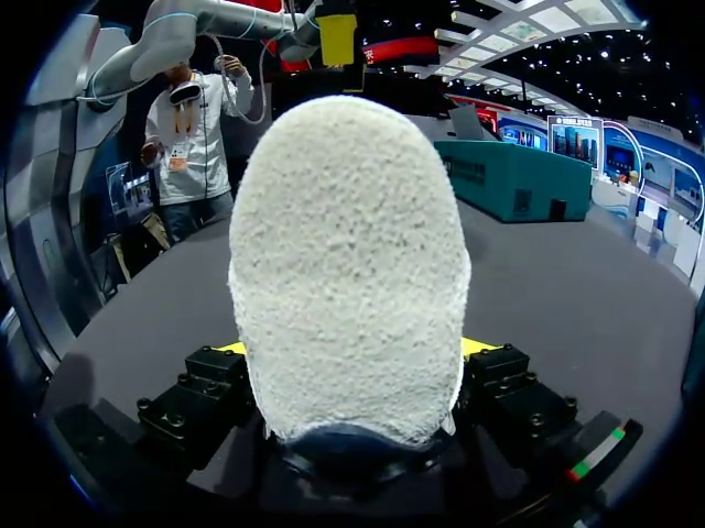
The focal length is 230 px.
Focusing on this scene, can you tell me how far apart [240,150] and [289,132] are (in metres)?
2.761

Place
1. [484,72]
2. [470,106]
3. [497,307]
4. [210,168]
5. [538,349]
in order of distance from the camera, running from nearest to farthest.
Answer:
[538,349], [497,307], [470,106], [210,168], [484,72]

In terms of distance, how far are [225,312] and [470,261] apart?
0.255m

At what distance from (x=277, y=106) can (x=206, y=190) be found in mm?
1849

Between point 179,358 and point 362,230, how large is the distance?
0.180m

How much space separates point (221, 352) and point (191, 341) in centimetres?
11.0

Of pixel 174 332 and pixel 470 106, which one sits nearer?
pixel 174 332

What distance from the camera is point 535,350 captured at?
0.385 feet

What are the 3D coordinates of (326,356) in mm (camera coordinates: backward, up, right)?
(-48, -23, -7)

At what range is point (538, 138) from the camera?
472.7 centimetres

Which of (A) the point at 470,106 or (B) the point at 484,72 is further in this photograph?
(B) the point at 484,72

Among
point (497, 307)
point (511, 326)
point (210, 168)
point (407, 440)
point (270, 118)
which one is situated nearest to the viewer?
point (407, 440)

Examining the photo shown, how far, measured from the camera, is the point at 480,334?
143mm

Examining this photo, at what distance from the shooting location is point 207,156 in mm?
865

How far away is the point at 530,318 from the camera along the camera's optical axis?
0.481ft

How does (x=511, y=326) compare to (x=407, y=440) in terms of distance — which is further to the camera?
(x=511, y=326)

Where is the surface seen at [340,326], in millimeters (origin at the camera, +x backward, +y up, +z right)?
(-48, -15, -4)

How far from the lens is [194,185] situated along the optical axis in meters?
0.839

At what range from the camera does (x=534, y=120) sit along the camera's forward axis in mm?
4563

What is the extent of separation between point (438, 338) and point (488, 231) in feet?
1.076

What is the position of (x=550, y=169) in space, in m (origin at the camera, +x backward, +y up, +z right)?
(-0.302, 0.154, 0.357)

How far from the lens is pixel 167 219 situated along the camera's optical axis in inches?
31.07

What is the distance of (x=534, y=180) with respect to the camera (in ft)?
1.024
